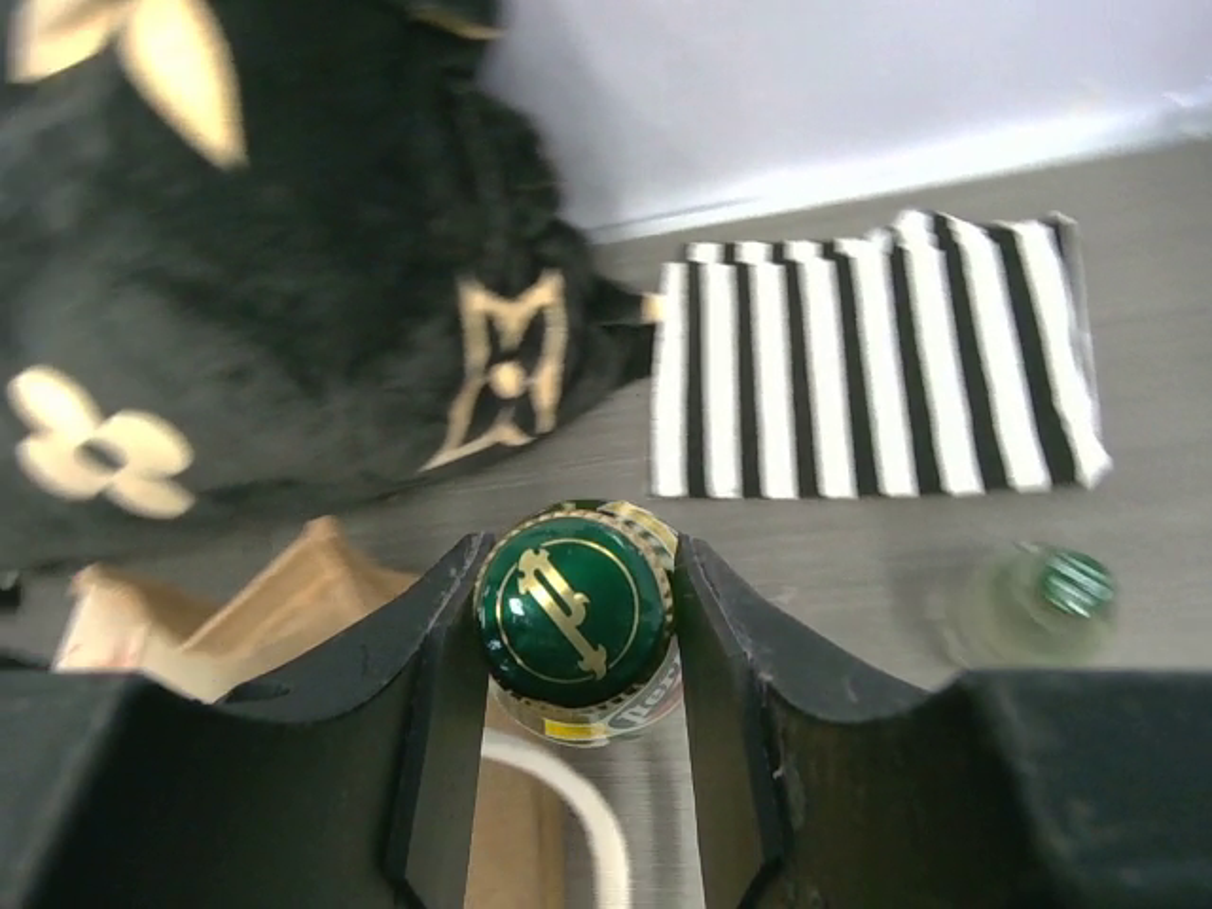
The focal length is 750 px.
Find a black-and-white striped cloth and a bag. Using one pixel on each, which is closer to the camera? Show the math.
Black-and-white striped cloth: at (911, 358), depth: about 51.5 cm
Bag: at (300, 292), depth: about 38.8 cm
Depths: 38.8 < 51.5
Closer to the camera: bag
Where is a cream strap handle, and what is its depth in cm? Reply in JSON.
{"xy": [502, 748], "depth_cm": 34.9}
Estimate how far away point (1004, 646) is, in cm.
35.0
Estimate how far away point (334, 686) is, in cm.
7.5
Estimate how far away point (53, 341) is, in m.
0.394
